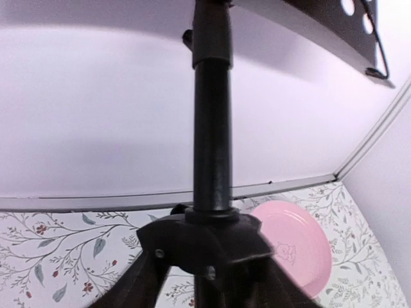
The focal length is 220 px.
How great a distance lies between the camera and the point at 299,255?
0.349 metres

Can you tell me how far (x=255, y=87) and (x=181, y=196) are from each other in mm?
222

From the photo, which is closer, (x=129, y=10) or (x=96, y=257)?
(x=129, y=10)

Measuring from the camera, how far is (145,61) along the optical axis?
0.200 meters

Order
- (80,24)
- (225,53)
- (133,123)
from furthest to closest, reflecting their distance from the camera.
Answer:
1. (133,123)
2. (80,24)
3. (225,53)

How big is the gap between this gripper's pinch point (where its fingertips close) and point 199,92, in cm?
8.0

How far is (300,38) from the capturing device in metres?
0.232

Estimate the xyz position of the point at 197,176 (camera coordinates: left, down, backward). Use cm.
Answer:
(0.2, 1.1, -9.9)

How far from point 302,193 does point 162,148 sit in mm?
360

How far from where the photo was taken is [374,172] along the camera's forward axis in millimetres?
509

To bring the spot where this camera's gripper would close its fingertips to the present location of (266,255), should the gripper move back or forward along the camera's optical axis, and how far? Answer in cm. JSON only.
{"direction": "back", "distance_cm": 2.0}

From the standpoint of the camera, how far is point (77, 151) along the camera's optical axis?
24.7 centimetres

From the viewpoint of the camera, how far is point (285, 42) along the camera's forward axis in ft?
0.757

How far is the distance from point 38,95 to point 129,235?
22.7 cm

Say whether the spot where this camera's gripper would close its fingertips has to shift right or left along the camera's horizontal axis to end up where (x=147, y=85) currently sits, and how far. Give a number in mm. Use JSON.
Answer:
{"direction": "left", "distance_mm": 60}

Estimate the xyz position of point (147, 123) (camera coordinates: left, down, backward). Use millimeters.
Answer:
(67, -33, -257)

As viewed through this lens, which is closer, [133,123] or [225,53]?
[225,53]

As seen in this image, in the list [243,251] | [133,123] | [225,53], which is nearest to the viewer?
[243,251]

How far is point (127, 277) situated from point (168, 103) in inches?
8.17

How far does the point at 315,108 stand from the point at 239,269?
0.349 meters

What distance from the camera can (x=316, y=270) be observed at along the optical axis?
12.95 inches

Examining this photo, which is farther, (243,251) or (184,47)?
(184,47)

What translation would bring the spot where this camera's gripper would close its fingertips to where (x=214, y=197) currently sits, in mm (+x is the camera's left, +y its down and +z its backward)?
(-4, -32, -1)

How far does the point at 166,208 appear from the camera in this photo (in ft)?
1.149

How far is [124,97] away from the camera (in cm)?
22.1

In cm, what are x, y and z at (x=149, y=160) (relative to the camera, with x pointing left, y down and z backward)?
(7.6, 1.4, -30.5)

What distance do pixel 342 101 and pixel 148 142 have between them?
1.160ft
